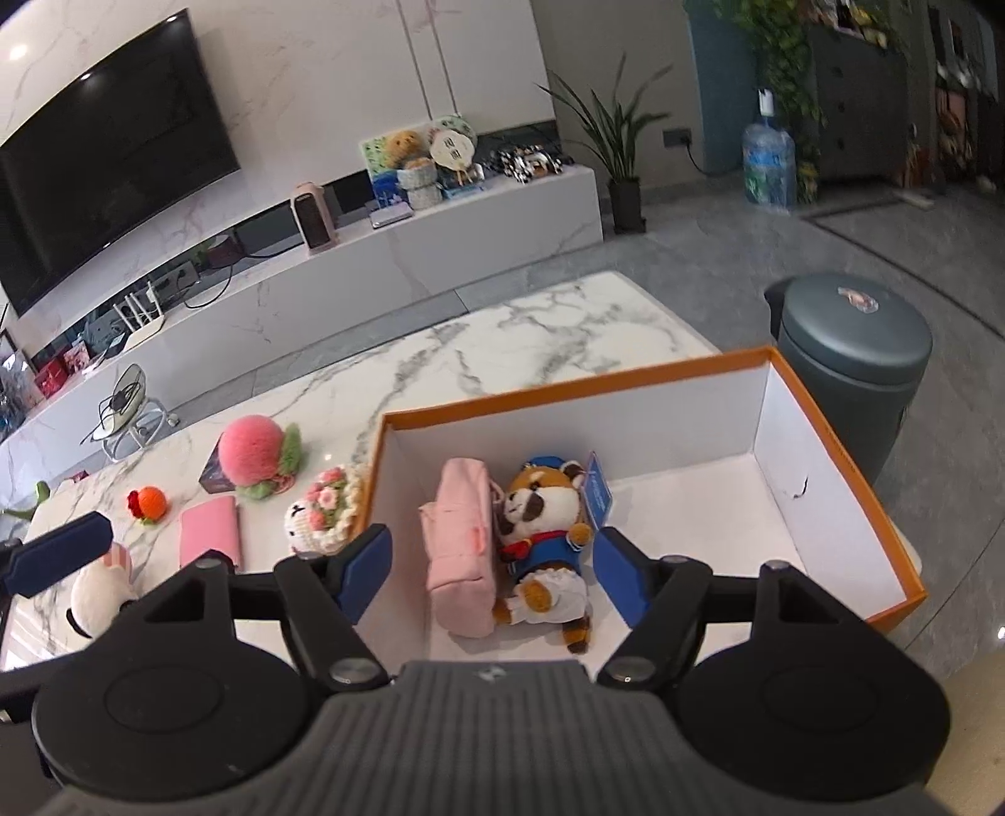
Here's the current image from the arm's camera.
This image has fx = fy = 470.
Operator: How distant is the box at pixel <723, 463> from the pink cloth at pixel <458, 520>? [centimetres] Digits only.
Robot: 22.6
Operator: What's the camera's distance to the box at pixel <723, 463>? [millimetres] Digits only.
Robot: 357
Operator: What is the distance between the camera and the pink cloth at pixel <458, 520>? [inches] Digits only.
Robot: 11.0
